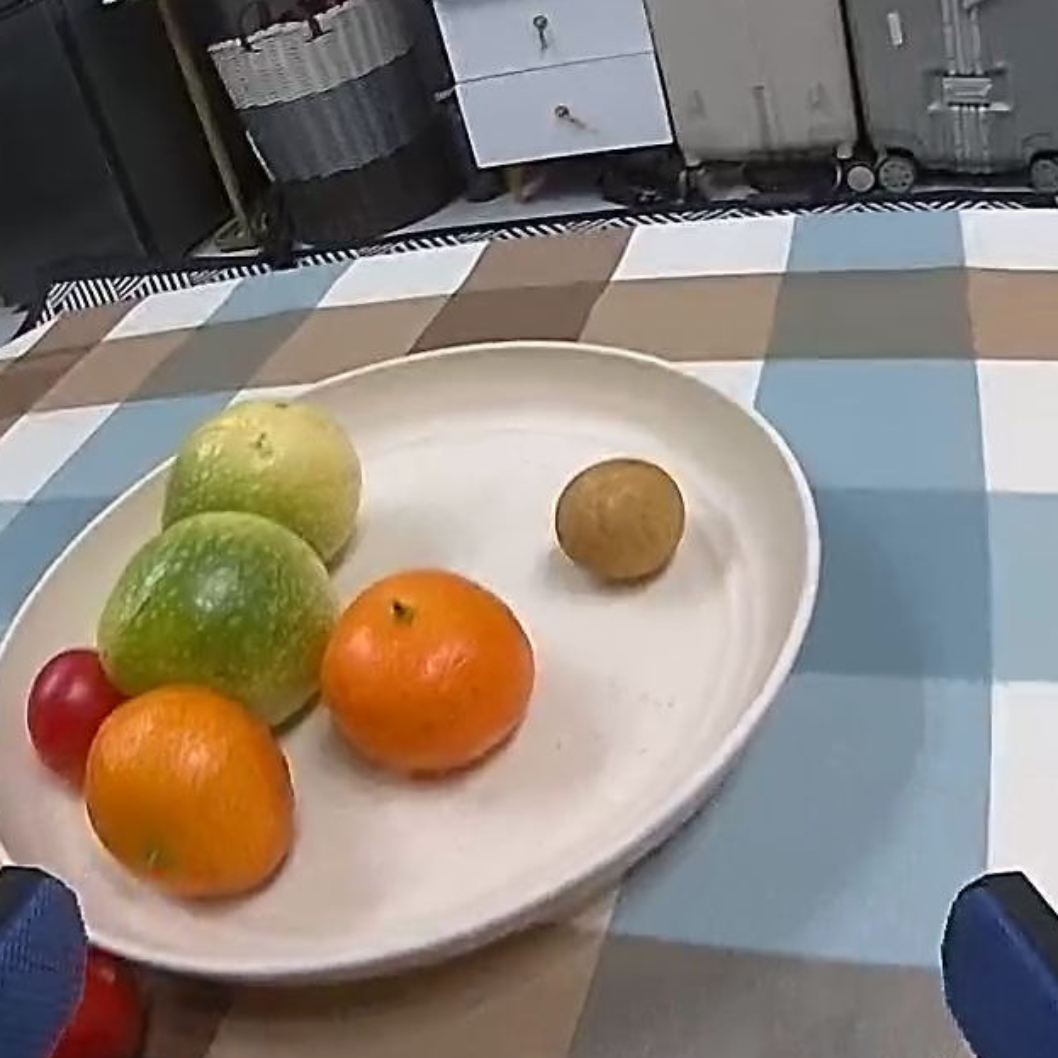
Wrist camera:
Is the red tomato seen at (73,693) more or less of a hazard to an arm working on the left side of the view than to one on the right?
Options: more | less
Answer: more
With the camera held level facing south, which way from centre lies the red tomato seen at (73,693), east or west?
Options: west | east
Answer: east
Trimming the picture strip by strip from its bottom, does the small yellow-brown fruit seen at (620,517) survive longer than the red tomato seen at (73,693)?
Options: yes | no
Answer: yes
